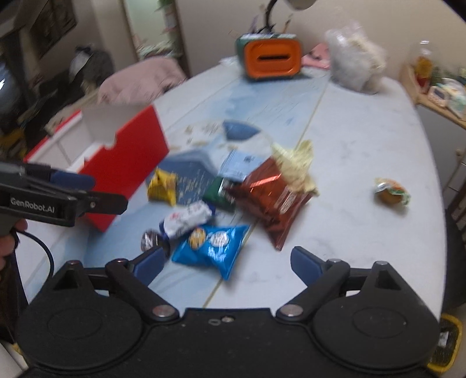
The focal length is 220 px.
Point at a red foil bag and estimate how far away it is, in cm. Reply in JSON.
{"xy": [264, 194], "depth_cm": 24.0}
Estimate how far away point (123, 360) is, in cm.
3.5
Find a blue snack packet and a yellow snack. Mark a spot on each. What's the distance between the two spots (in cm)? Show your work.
Blue snack packet: pixel (209, 246), depth ~ 22.9 cm
Yellow snack: pixel (162, 187), depth ~ 30.0 cm
Gap across the image ~ 10.0 cm
Depth gap = 30.0 - 22.9 = 7.1 cm
Straight-line distance = sqrt(gap across the image**2 + depth gap**2) = sqrt(10.0**2 + 7.1**2) = 12.3 cm
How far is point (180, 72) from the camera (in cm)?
105.9
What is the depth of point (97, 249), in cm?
27.8
